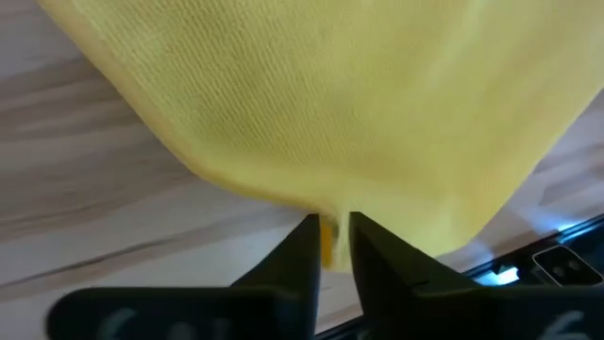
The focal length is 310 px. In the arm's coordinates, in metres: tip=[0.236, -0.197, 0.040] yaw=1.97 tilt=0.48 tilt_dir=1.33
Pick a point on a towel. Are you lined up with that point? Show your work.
Towel: pixel (359, 104)
Spot straight below the gripper: (301, 180)
Gap right in the image ~ 0.028 m
Gap up in the image ~ 0.027 m
Image right, in the arm's axes = (cos(yaw), sin(yaw)) = (cos(1.97), sin(1.97)) = (-0.389, 0.921)
Image up, in the arm's axes = (-sin(yaw), cos(yaw)) = (-0.921, -0.389)
Move = gap right * image right + gap up * image up = 0.028 * (-0.389, 0.921) + 0.027 * (-0.921, -0.389) = (-0.036, 0.015) m
Goal = tip + move = (0.236, -0.197) + (-0.036, 0.015) = (0.200, -0.182) m
Length of the move = sqrt((-0.036)**2 + 0.015**2) = 0.039 m
Lined up (within 0.02 m)? 0.039 >= 0.02, so no
